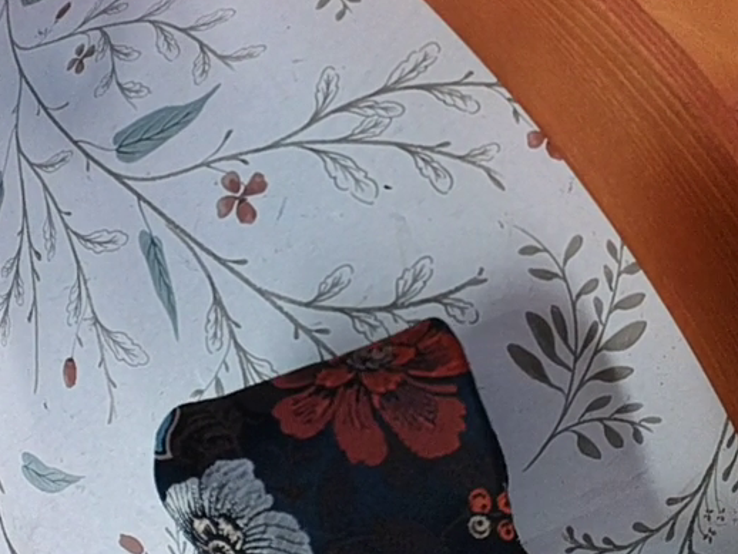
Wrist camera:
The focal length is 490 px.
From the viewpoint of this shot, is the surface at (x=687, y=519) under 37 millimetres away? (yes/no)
no
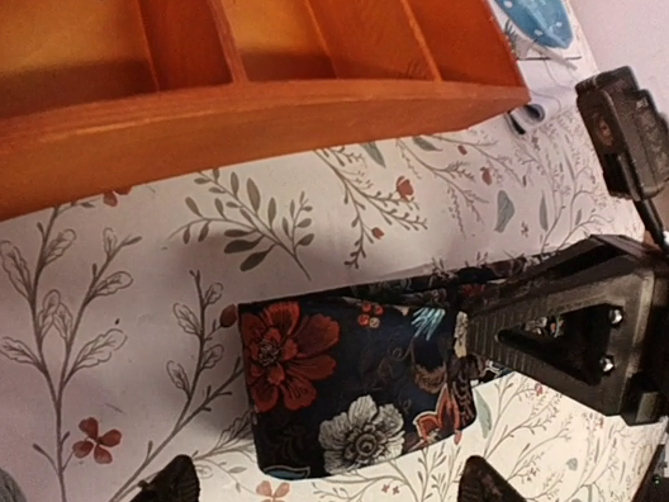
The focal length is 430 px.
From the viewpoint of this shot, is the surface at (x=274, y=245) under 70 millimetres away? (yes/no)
no
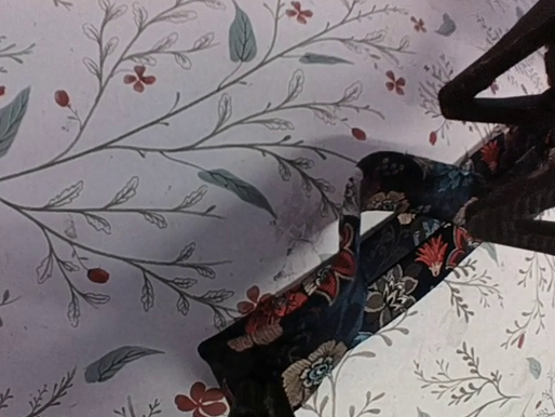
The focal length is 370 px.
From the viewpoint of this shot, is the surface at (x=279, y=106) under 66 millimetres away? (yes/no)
no
